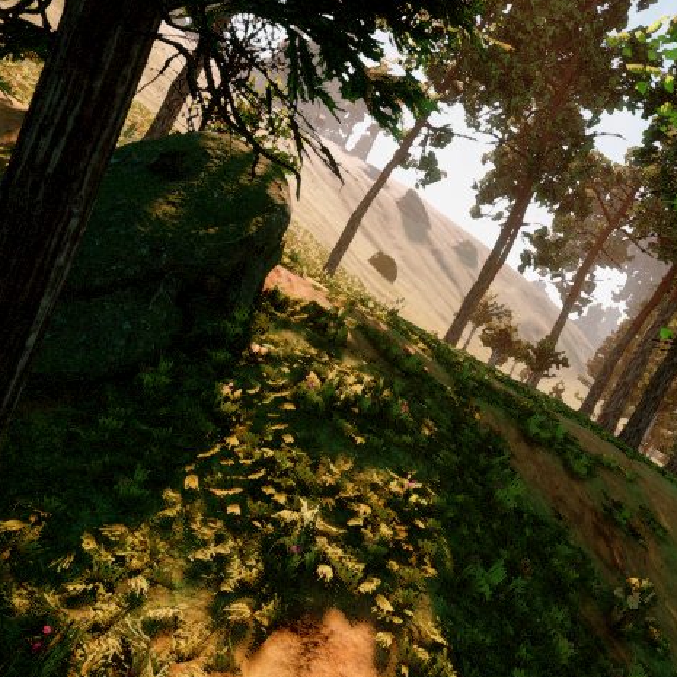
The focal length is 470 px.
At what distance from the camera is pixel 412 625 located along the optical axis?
4.52 meters

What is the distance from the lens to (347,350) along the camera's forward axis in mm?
8460

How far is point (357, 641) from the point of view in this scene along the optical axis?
13.7ft

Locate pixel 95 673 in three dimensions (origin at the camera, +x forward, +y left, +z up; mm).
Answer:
(3327, 1683, -2321)

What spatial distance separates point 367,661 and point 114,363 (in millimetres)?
4377

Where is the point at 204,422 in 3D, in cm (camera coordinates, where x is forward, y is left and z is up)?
(587, 166, -105)

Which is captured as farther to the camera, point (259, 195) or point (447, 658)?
point (259, 195)

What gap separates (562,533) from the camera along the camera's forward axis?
8.90 metres

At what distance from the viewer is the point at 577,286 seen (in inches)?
1606

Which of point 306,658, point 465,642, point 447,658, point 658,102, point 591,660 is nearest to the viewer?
point 306,658

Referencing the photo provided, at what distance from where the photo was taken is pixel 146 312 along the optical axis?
6.27 m

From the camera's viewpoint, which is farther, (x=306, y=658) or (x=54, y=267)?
(x=306, y=658)

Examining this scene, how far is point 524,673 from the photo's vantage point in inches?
179

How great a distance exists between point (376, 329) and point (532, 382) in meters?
34.5

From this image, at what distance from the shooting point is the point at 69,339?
5.87 m

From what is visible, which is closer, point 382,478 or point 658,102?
point 382,478

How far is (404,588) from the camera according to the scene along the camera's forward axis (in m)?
4.71

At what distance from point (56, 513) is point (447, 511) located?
4.31 meters

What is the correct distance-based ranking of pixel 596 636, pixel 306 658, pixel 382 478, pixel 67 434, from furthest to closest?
pixel 596 636, pixel 382 478, pixel 67 434, pixel 306 658

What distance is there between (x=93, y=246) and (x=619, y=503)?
483 inches

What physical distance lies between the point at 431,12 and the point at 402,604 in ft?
18.5

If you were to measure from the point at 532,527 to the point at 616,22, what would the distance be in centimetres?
3439

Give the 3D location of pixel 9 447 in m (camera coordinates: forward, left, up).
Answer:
(4.83, 3.34, -1.11)
